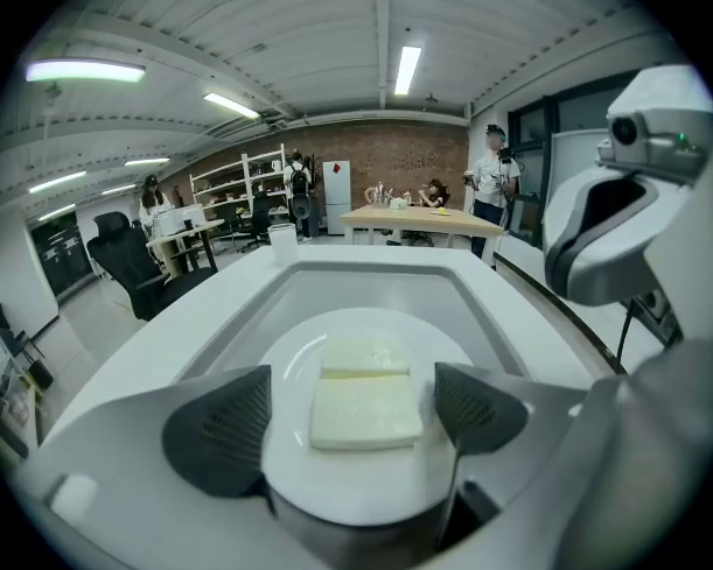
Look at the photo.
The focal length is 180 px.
Please report the distance between the lens and pixel [230, 212]. (in m) Answer in JSON.
Answer: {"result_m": 2.73}
Quick one: depth of pixel [433, 129]? (in m) Answer in JSON.
Answer: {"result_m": 2.66}
What's the depth of pixel [323, 177] in this frame? (in m) Answer in JSON.
Answer: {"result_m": 3.06}
Estimate the camera's range to pixel [326, 236]. (in m) Answer in JSON.
Answer: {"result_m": 3.39}
How far from the camera would you say pixel [271, 157] is? (in m) Answer in JSON.
Answer: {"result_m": 2.87}
What's the straight distance from pixel [271, 157] over to pixel [286, 129]? (in m) Answer in JSON.
Answer: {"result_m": 0.76}
Tell me the distance between the camera and pixel [451, 184]. (in m) Answer in JSON.
Answer: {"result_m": 3.13}
